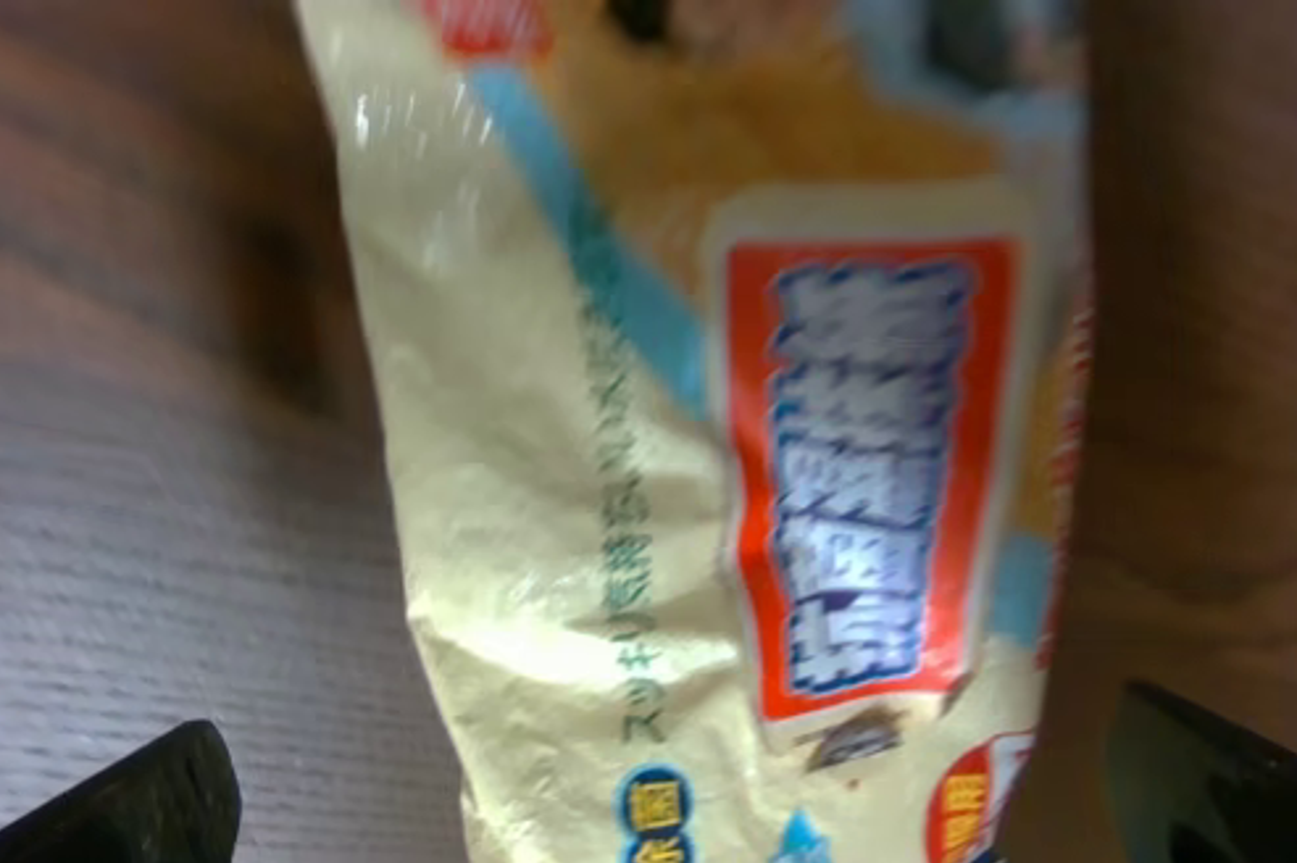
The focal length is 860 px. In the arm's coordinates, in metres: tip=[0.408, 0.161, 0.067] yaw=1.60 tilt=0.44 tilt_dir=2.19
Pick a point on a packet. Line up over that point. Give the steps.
Packet: pixel (714, 209)
Going straight down, the gripper lands at: (558, 661)
Offset right in the picture ~ 0.020 m
Offset up in the picture ~ 0.065 m
Picture right, in the arm's axes = (cos(yaw), sin(yaw)) = (cos(1.60), sin(1.60)) = (-0.029, 1.000)
Picture up, in the arm's axes = (-sin(yaw), cos(yaw)) = (-1.000, -0.029)
Move = offset right * picture right + offset up * picture up = 0.020 * (-0.029, 1.000) + 0.065 * (-1.000, -0.029) = (-0.066, 0.018) m
Target = tip + move = (0.408, 0.161) + (-0.066, 0.018) = (0.342, 0.179) m
Distance to move = sqrt((-0.066)**2 + 0.018**2) = 0.068 m
Already lined up (within 0.02 m)? 0.068 >= 0.02, so no
